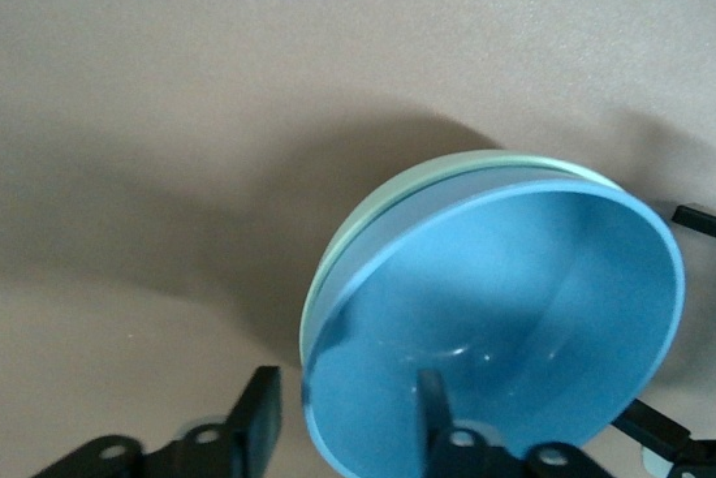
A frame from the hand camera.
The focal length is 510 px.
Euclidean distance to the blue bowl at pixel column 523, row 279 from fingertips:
99 mm
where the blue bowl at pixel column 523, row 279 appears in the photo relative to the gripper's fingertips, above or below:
above
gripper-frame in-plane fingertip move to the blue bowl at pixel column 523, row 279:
73 mm right, 33 mm up
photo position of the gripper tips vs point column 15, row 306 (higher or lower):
lower
